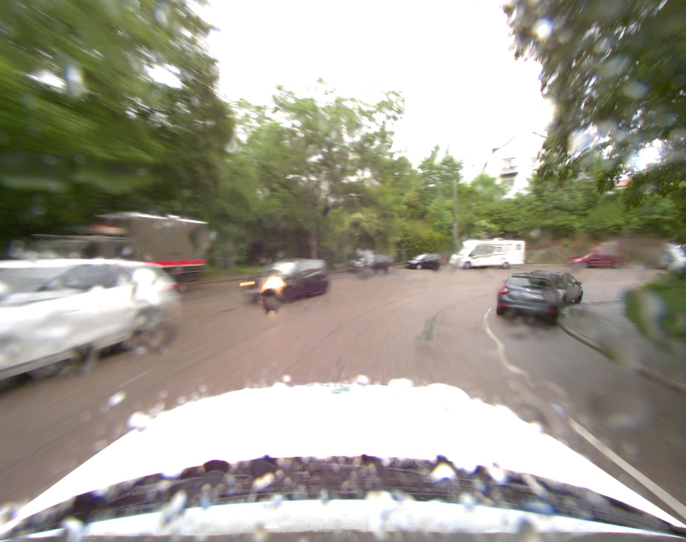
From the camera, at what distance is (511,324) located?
9.13 meters

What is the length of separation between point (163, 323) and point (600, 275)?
3320 cm

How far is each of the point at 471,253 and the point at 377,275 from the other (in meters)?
12.3

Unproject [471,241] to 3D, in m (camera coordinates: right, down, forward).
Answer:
(12.78, -2.99, 32.12)

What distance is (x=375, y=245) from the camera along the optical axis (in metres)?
32.4

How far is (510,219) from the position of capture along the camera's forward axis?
3886cm

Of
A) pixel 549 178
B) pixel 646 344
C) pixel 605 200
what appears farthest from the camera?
pixel 605 200

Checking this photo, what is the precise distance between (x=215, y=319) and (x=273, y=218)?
21195 millimetres

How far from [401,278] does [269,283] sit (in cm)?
1295

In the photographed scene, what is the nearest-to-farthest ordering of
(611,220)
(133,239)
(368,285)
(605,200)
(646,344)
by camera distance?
(646,344) < (133,239) < (368,285) < (611,220) < (605,200)

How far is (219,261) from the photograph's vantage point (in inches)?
780

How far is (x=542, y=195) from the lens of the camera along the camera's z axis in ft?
136

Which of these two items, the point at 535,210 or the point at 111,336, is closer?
the point at 111,336

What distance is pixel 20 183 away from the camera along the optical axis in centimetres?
916

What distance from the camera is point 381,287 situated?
16.6 meters

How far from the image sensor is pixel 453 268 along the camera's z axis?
3037 centimetres

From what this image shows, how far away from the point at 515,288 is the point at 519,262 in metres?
25.2

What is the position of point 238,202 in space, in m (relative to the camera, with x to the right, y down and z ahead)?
(-9.74, -6.25, 28.31)

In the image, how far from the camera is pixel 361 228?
32302mm

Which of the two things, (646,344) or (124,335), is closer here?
(124,335)

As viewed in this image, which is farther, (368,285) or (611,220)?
(611,220)

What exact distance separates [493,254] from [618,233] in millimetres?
18893

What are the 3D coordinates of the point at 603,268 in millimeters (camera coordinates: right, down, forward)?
(25852, -294, 32536)
